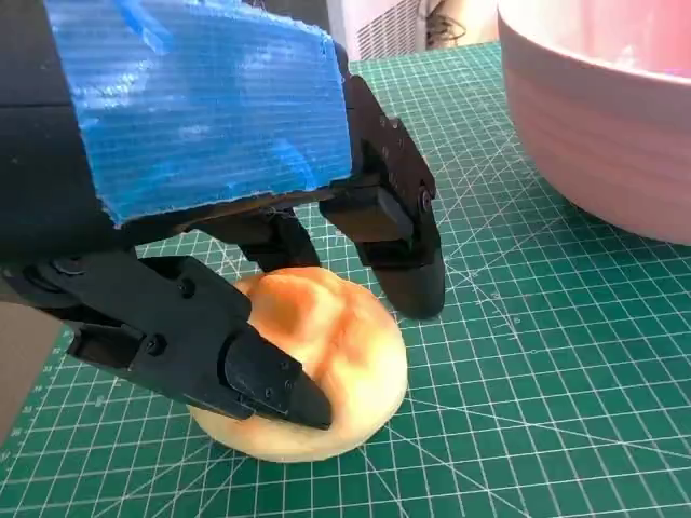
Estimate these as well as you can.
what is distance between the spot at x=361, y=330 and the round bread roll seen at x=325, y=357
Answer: about 0.014 m
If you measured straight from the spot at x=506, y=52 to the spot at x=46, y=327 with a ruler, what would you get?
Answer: about 0.250 m
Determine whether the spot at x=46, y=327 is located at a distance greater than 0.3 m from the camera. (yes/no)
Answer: no
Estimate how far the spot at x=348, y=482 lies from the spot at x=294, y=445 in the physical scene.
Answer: about 0.030 m
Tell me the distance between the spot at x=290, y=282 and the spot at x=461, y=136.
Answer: about 0.210 m
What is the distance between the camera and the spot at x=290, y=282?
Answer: about 0.130 m
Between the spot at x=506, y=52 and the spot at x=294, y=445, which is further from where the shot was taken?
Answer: the spot at x=506, y=52
